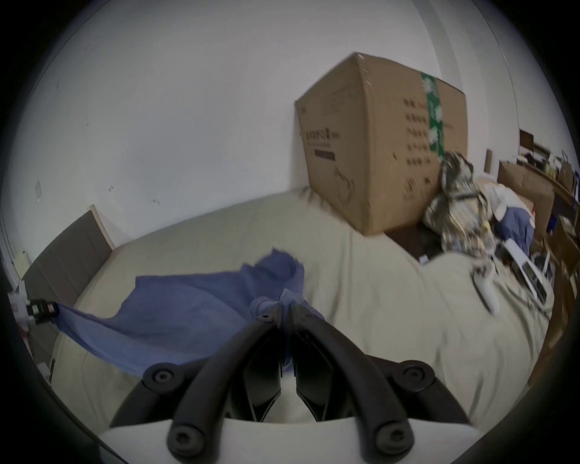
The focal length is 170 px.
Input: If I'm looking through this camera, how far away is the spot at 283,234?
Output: Approx. 22.0 inches
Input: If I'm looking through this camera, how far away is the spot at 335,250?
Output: Approx. 17.5 inches
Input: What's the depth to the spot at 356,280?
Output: Approx. 13.5 inches
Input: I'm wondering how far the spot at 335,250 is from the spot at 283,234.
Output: Approx. 7.3 inches
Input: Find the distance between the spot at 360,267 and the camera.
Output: Approx. 14.7 inches
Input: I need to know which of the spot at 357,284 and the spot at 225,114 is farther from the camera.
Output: The spot at 225,114
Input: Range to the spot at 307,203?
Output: Approx. 29.5 inches
